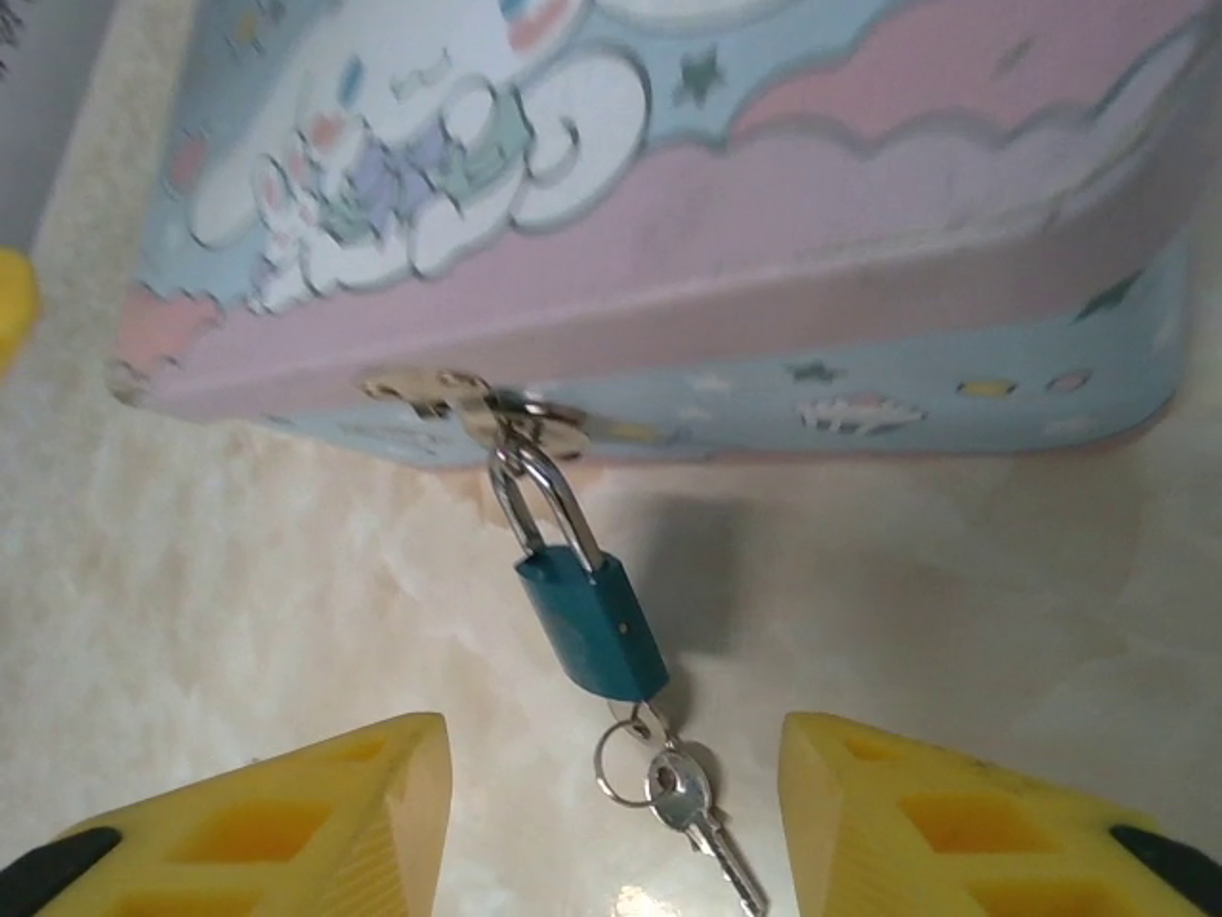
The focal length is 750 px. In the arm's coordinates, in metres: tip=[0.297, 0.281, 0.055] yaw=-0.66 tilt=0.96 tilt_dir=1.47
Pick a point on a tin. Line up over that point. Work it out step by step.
Tin: at (764, 251)
Spot straight below the gripper: (776, 739)
Gap right in the picture: about 0.039 m
Gap up in the picture: about 0.040 m
Picture right, in the arm's axes = (cos(yaw), sin(yaw)) = (cos(-0.66), sin(-0.66)) = (0.790, -0.613)
Picture up, in the arm's axes = (-sin(yaw), cos(yaw)) = (0.613, 0.790)
Move = gap right * picture right + gap up * picture up = 0.039 * (0.790, -0.613) + 0.040 * (0.613, 0.790) = (0.055, 0.008) m
New position = tip + move = (0.297, 0.281) + (0.055, 0.008) = (0.352, 0.289) m
Distance to move = sqrt(0.055^2 + 0.008^2) = 0.056 m
Lined up to begin with (within 0.02 m)? 0.056 >= 0.02, so no
